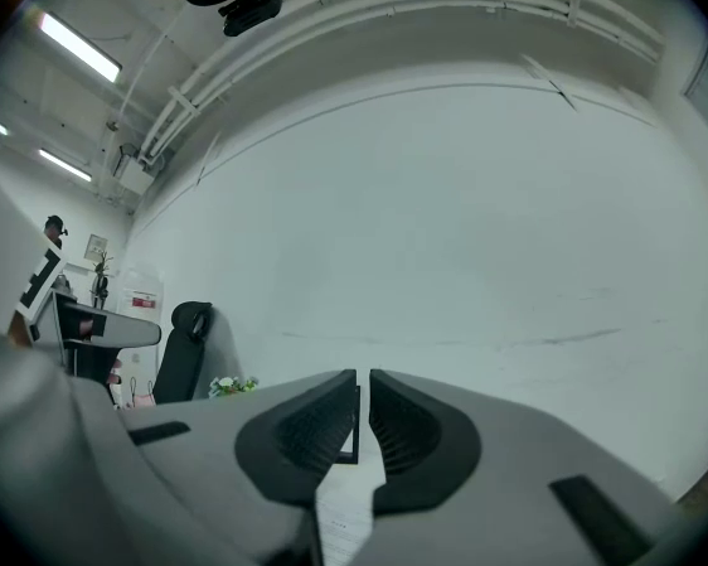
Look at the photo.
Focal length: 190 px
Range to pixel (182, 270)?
Its depth is about 98.3 centimetres.

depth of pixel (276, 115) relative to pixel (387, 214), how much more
51.1 centimetres, approximately.

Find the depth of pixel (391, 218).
Approximately 54.0 centimetres.

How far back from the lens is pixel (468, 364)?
The camera is 39.0 centimetres from pixel (468, 364).

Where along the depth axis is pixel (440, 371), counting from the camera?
Pixel (440, 371) sits about 41.0 centimetres away.

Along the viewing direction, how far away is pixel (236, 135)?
Somewhere near 123.7 centimetres.

